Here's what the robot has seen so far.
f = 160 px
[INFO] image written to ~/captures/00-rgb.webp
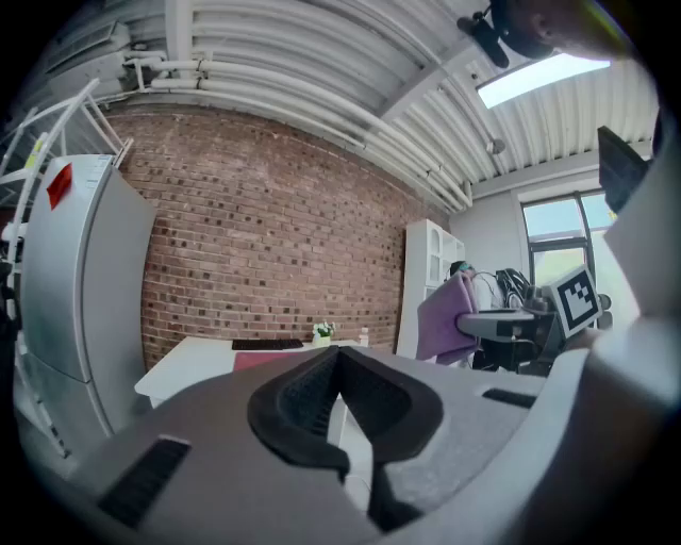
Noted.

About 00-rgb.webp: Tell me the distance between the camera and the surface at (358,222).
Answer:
I'd estimate 1.39 m.
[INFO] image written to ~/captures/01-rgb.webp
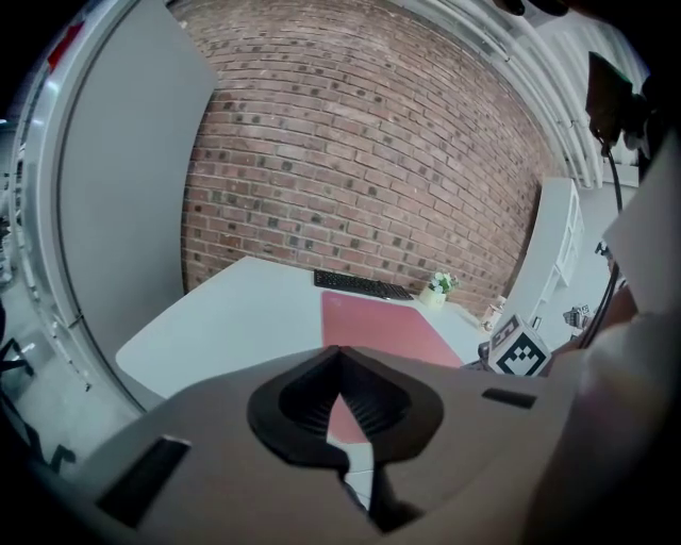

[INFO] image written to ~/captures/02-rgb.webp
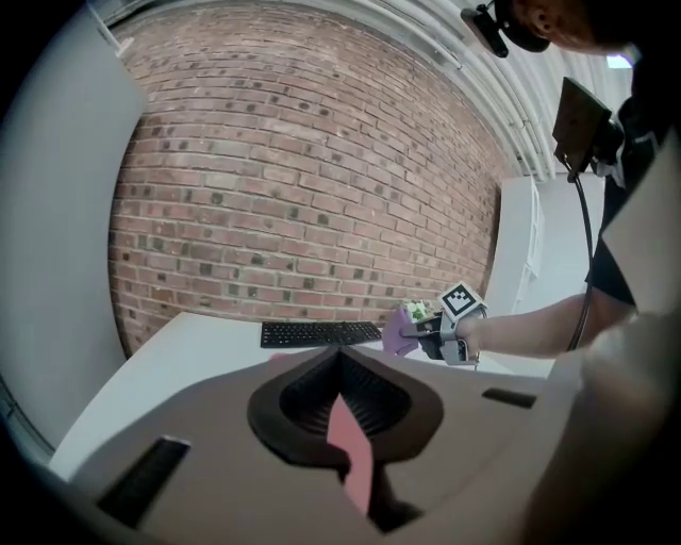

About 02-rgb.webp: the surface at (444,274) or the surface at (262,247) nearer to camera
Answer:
The surface at (262,247), by the look of it.
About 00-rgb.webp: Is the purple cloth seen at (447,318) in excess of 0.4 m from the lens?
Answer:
No
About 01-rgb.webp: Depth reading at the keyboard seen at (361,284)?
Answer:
It's 0.65 m away.
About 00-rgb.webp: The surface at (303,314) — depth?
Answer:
About 1.12 m from the camera.
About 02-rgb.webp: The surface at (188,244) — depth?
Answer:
I'd say 0.41 m.
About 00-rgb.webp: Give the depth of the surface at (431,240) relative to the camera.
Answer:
It's 1.43 m away.
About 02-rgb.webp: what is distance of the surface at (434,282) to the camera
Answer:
The camera is 0.80 m from the surface at (434,282).
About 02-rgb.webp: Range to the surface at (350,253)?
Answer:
The camera is 0.60 m from the surface at (350,253).
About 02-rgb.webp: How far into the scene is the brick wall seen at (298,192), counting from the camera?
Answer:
Looks like 0.50 m.
